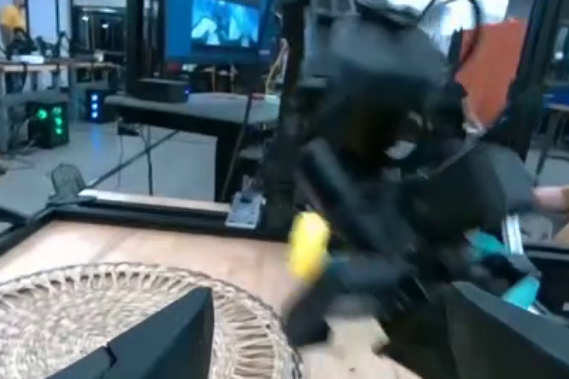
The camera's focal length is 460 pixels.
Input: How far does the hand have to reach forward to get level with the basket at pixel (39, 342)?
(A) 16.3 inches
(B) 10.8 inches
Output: B
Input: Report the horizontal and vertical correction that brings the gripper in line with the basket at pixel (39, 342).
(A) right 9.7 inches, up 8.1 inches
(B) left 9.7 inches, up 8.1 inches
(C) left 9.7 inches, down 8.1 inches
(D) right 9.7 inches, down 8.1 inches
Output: C
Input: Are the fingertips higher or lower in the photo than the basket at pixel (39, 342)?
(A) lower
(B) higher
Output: B
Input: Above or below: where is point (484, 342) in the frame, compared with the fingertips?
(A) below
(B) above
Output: A
